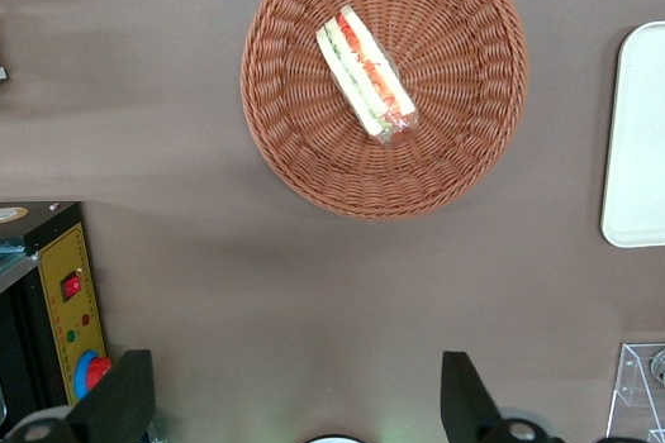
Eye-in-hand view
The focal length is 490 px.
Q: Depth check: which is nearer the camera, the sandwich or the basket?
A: The sandwich
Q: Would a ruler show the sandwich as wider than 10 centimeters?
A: Nope
